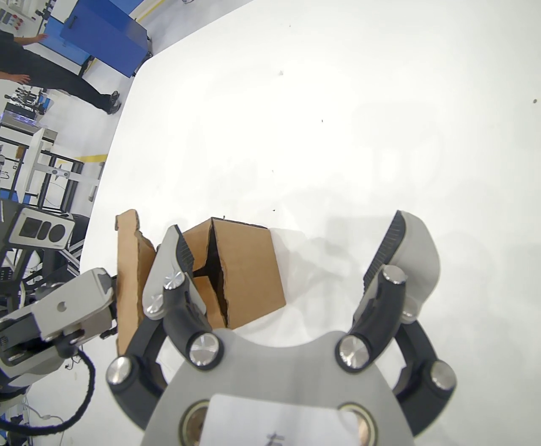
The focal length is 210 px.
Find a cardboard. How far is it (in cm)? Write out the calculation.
Pixel: (235, 256)
Endpoints: (223, 219), (246, 323)
Span in pixels = √((246 - 223)² + (323 - 219)²) = 107 px
True span ≈ 7.9 cm
Depth = focal length × true span / span in pixels = 210 × 7.9 / 107 = 15.5 cm
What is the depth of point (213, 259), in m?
0.145
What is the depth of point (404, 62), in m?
0.200
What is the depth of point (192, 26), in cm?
204.8
